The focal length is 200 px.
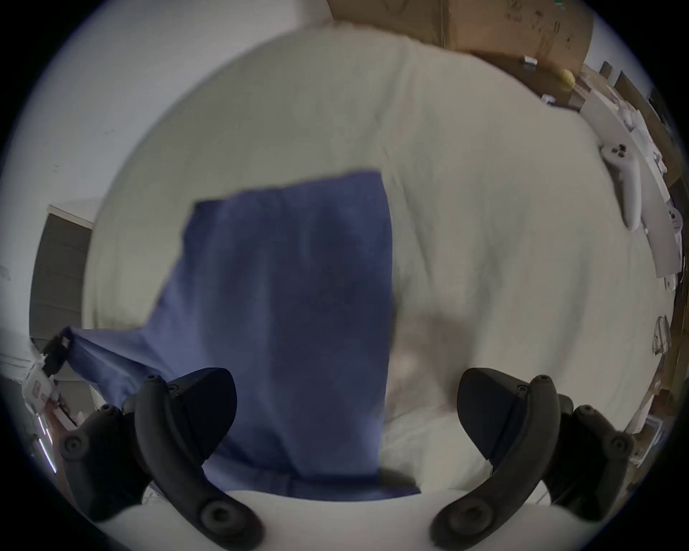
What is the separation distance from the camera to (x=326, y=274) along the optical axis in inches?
4.41

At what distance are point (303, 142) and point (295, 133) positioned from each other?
1.7 cm

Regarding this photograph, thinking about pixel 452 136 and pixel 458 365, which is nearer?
pixel 458 365

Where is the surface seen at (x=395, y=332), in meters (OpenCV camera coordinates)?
(0.027, 0.029, 0.100)

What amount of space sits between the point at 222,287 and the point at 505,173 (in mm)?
210

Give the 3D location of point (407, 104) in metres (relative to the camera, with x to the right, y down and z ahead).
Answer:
(0.053, -0.144, 0.126)

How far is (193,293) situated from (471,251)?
18.9 cm

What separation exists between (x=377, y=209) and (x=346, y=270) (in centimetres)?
4.0

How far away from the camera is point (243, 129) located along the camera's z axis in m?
0.157

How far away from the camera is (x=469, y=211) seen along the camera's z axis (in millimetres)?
102

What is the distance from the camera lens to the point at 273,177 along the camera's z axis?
0.133 m

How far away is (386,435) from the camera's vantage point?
0.090 m

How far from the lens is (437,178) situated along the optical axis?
0.359 feet

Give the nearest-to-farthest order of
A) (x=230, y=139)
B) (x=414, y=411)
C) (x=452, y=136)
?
1. (x=414, y=411)
2. (x=452, y=136)
3. (x=230, y=139)

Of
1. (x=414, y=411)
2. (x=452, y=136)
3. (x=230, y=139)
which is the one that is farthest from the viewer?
(x=230, y=139)

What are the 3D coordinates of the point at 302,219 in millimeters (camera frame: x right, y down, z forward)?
(-26, -34, 119)

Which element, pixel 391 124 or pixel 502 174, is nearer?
pixel 502 174

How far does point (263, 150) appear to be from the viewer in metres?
0.142

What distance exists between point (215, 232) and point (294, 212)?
0.065 m

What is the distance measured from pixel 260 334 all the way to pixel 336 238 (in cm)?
7.1

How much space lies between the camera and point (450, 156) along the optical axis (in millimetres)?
111

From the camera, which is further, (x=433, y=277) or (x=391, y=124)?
(x=391, y=124)

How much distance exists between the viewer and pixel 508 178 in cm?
10.0
